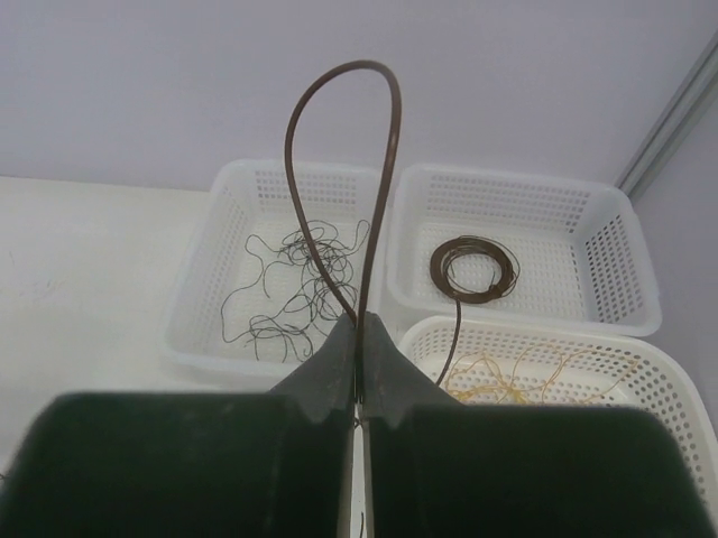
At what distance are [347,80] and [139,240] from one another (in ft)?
1.469

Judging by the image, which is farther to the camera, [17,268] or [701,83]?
[17,268]

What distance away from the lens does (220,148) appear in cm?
72.6

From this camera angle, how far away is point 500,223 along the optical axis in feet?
2.473

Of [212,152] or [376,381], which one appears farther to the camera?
[212,152]

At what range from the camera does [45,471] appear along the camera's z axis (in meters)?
0.029

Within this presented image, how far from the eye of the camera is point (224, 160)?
74.5 cm

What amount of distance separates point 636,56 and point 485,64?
0.602 ft

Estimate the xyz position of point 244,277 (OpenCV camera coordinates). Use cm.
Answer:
(-18.4, 0.9, 69.2)

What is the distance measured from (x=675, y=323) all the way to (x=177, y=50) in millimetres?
773

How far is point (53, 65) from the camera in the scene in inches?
24.81

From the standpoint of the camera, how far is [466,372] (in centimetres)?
60.3

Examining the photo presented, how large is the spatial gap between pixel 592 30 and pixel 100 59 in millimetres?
658

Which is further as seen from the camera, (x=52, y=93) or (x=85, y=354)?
(x=52, y=93)

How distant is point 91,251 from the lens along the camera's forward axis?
73.6 centimetres

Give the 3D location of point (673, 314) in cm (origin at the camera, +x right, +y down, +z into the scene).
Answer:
(43.0, 5.9, 58.5)

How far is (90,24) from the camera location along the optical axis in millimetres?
574
